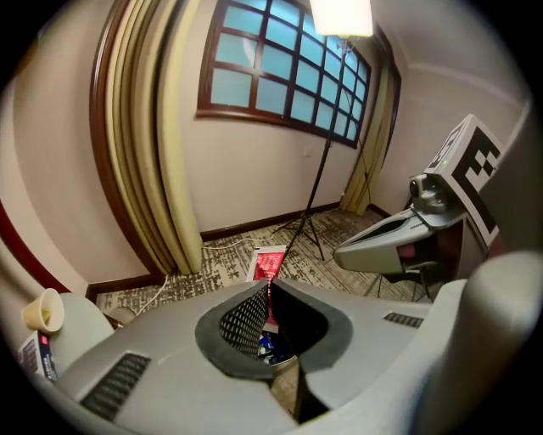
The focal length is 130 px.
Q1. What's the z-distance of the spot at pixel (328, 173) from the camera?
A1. 1.346m

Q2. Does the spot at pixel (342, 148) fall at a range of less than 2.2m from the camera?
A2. yep

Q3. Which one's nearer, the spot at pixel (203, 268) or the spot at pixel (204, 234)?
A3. the spot at pixel (203, 268)

